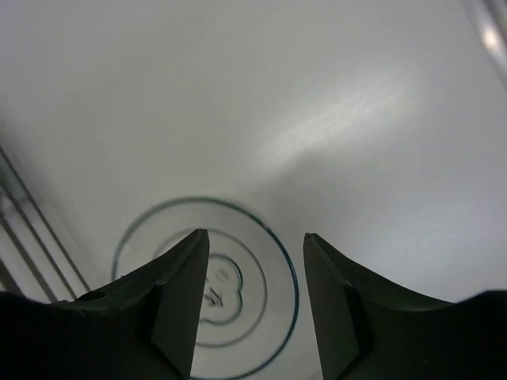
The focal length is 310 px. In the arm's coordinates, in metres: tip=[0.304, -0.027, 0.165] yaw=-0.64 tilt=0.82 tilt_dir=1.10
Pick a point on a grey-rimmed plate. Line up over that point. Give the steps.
Grey-rimmed plate: at (253, 286)
Going straight down, the gripper lands at: (285, 206)
Error right in the picture ~ -0.036 m
Error up in the picture ~ -0.086 m
Picture right, in the arm's axes = (cos(yaw), sin(yaw)) = (cos(-0.64), sin(-0.64)) = (0.802, -0.597)
Picture up, in the arm's axes = (-sin(yaw), cos(yaw)) = (0.597, 0.802)
Move = error right * picture right + error up * picture up = -0.036 * (0.802, -0.597) + (-0.086) * (0.597, 0.802) = (-0.080, -0.047) m
New position = tip + move = (0.304, -0.027) + (-0.080, -0.047) = (0.224, -0.074) m
Distance to move = sqrt((-0.080)**2 + (-0.047)**2) = 0.093 m
Lined up already (within 0.02 m)? 0.093 >= 0.02, so no
